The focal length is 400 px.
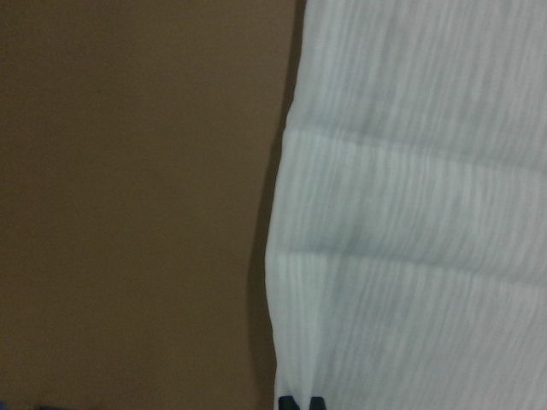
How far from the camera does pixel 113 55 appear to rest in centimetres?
13.4

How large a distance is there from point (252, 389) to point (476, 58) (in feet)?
0.486

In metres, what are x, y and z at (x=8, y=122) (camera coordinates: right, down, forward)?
(-0.091, -0.029, 0.135)

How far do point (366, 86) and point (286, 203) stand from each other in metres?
0.050

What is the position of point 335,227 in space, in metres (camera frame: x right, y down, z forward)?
(0.022, 0.007, 0.145)

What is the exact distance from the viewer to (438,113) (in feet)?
0.470

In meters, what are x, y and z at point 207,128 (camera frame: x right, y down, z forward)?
(-0.023, -0.028, 0.139)

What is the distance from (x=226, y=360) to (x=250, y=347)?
1.1 centimetres

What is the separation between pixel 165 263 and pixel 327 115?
7.9cm

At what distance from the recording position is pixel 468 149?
14.6 cm

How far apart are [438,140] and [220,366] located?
11.7 cm

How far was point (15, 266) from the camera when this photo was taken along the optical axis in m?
0.141

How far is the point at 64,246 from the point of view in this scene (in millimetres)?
142

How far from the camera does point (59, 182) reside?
0.455 feet

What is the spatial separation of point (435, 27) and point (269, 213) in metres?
0.087

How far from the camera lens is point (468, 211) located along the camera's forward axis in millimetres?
145

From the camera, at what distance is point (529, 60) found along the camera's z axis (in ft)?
0.467

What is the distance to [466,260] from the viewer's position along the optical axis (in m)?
0.149
